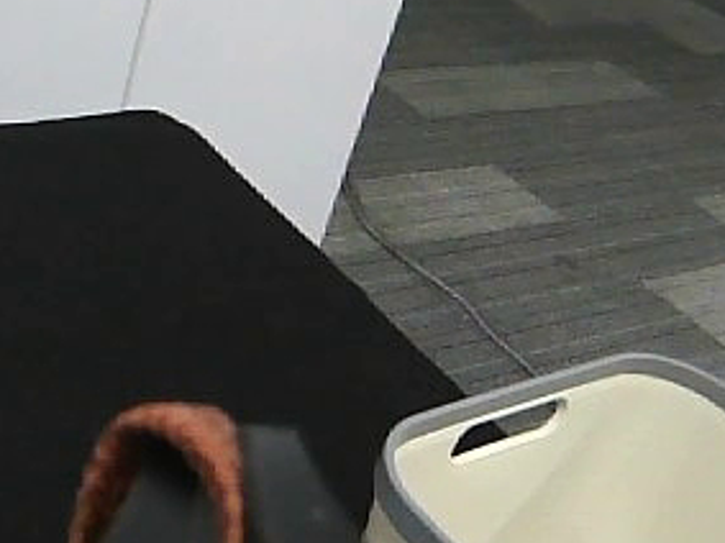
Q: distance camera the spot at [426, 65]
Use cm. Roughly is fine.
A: 353 cm.
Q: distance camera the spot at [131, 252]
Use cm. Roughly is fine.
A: 105 cm.
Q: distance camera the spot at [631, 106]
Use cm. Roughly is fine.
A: 367 cm.
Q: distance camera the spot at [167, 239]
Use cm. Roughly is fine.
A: 108 cm.
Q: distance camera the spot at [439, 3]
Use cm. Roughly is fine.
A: 399 cm.
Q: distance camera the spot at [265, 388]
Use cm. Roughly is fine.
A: 95 cm.
